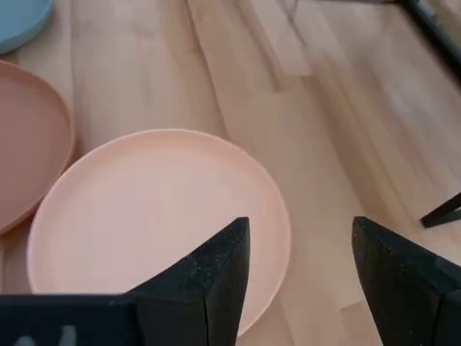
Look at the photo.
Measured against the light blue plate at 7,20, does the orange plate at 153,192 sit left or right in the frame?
right

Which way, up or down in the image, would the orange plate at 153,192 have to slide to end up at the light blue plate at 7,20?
up

